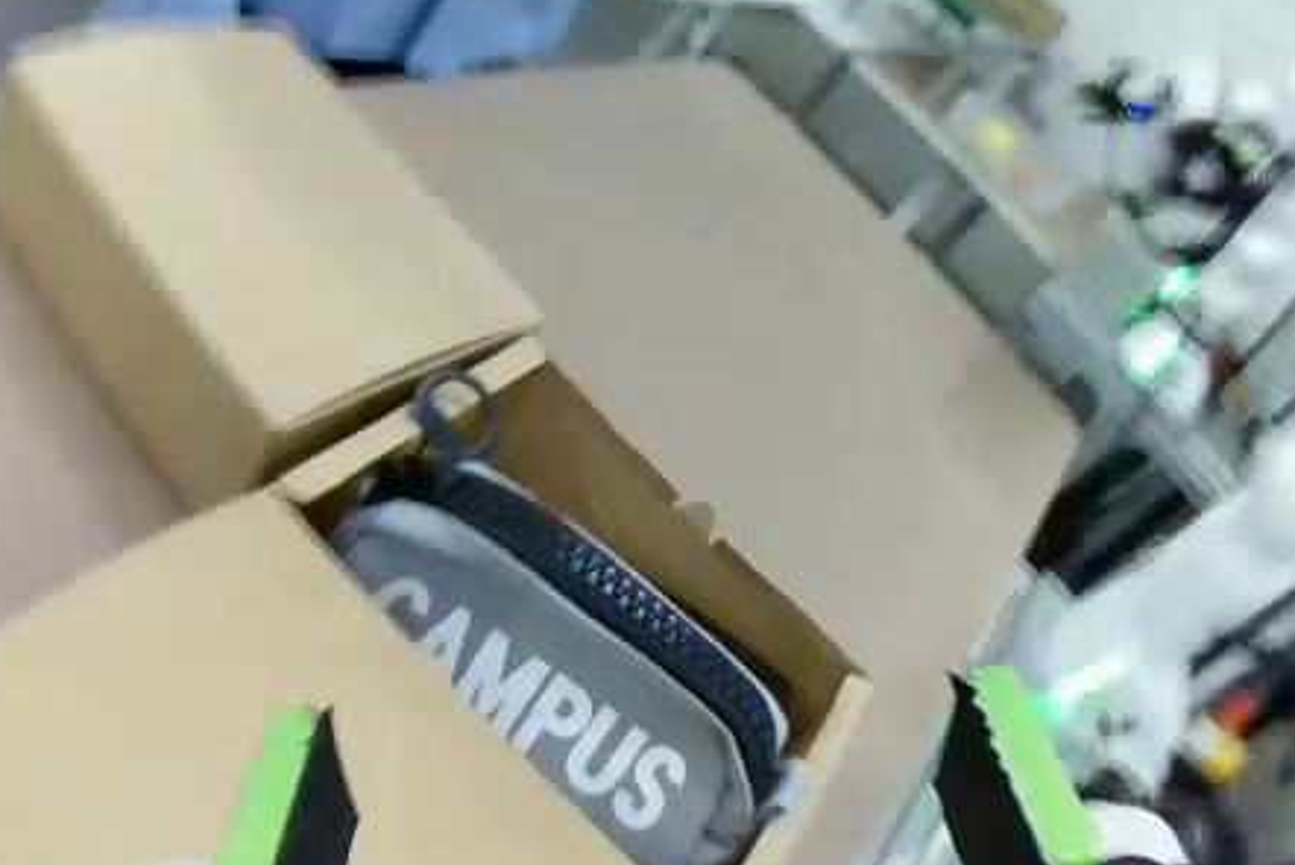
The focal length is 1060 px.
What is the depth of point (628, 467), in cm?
52.7
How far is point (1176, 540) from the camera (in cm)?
91.2
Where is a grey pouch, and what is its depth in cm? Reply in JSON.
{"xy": [549, 634], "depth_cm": 39.7}
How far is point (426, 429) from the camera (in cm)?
44.1
